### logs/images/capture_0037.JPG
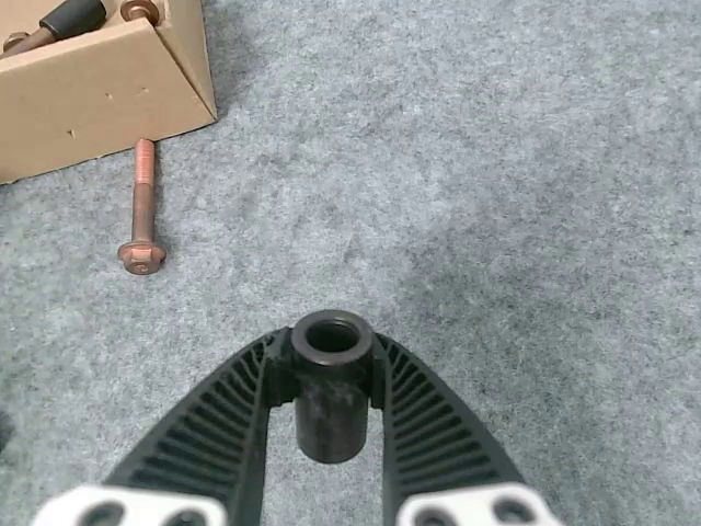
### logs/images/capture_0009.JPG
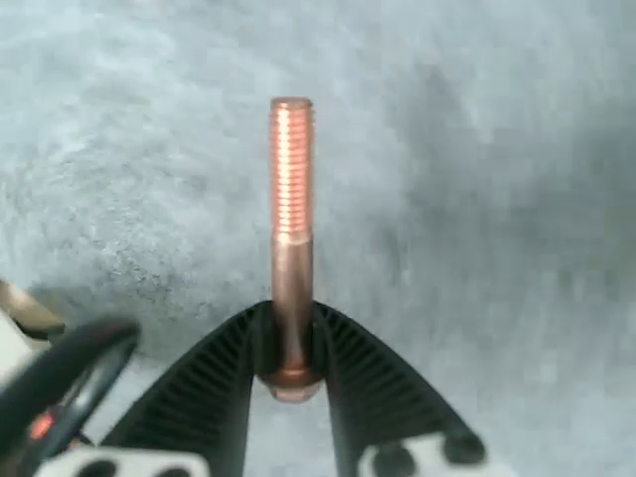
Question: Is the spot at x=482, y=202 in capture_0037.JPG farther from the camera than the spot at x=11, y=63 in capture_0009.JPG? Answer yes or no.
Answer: yes

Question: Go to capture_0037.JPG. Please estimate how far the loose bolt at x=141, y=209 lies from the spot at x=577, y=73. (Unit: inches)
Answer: 9in

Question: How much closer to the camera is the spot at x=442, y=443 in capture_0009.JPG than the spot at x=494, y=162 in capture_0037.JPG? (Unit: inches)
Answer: 6in

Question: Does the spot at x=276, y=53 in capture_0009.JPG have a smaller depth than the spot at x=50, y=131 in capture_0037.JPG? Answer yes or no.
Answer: yes

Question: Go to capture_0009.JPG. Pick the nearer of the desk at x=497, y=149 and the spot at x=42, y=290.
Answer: the desk at x=497, y=149

